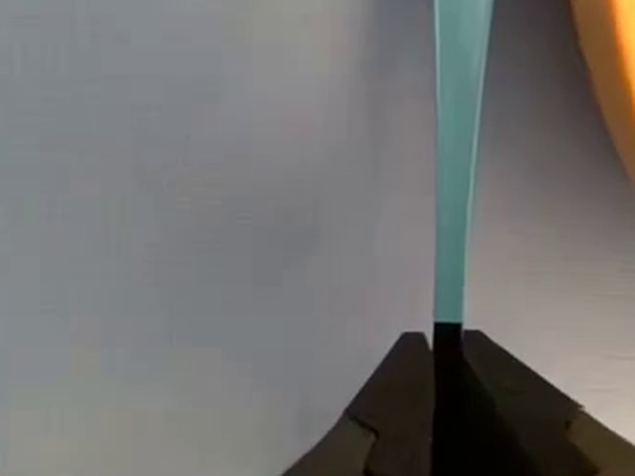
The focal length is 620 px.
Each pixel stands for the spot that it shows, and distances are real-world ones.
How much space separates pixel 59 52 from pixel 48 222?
1.05 inches

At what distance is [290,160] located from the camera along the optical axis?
11.2 cm

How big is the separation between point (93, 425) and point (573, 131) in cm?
11.1

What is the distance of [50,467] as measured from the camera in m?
0.115

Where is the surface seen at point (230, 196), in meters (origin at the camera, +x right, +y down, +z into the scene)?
(-0.015, -0.007, 0.111)

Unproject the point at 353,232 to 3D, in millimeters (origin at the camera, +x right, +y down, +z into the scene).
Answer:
(7, -1, 120)

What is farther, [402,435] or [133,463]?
[133,463]

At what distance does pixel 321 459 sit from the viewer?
0.062 m

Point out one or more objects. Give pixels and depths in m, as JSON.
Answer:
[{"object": "tray floor", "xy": [52, 207], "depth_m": 0.102}]

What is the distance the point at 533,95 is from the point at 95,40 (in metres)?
0.081

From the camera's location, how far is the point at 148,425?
0.118 meters

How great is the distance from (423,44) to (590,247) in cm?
6.1

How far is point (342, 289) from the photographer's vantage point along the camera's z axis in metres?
0.122

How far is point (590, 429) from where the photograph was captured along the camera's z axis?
0.219 ft

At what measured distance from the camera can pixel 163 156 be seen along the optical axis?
0.106 metres

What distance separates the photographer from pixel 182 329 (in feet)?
0.378

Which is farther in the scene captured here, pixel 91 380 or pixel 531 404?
pixel 91 380

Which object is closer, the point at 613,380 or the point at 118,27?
the point at 118,27
